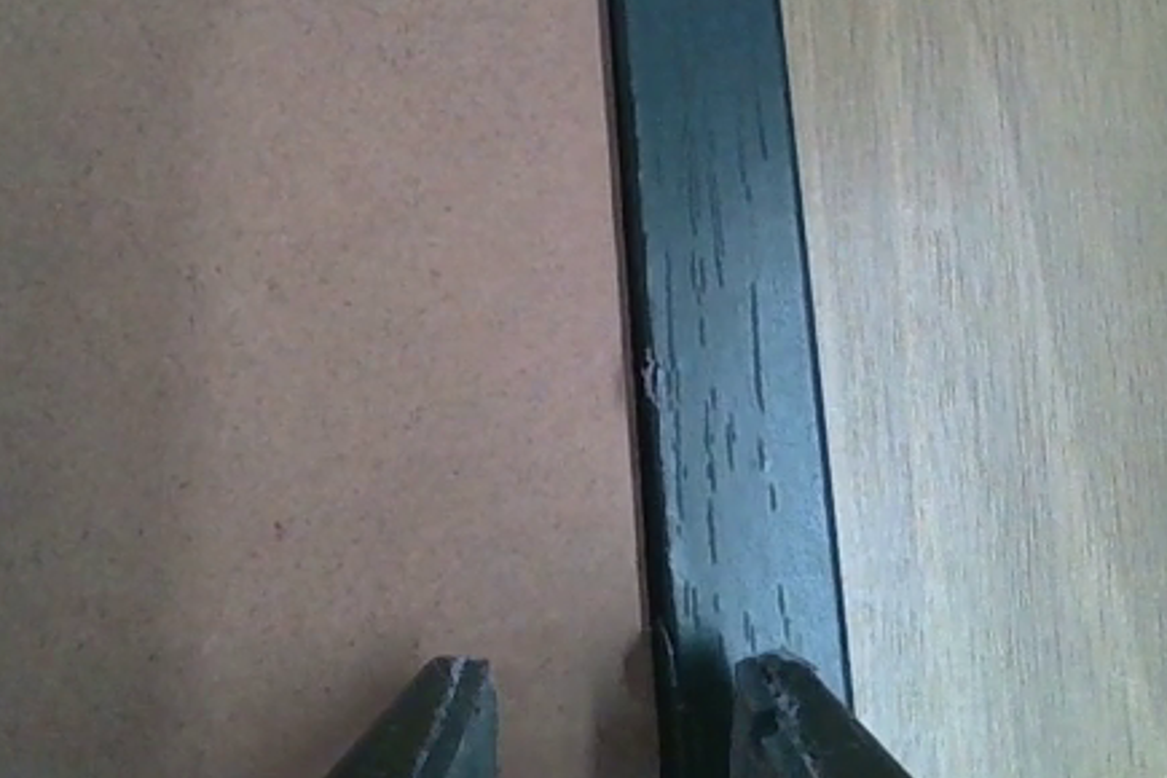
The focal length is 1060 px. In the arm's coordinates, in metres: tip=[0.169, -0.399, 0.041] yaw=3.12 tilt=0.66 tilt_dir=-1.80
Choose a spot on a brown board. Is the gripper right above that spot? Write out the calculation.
Brown board: pixel (191, 384)
Where the gripper would land: (588, 694)
Offset right in the picture ≈ -0.044 m
Offset up in the picture ≈ 0.034 m
Picture right, in the arm's axes = (cos(yaw), sin(yaw)) = (cos(3.12), sin(3.12)) = (-1.000, 0.022)
Picture up, in the arm's axes = (-sin(yaw), cos(yaw)) = (-0.022, -1.000)
Move = offset right × picture right + offset up × picture up = -0.044 × (-1.000, 0.022) + 0.034 × (-0.022, -1.000) = (0.043, -0.035) m
Goal = tip + move = (0.169, -0.399) + (0.043, -0.035) = (0.212, -0.434) m
Distance to move = √(0.043² + (-0.035)²) = 0.055 m
Lined up (within 0.02 m)? 0.055 ≥ 0.02, so no
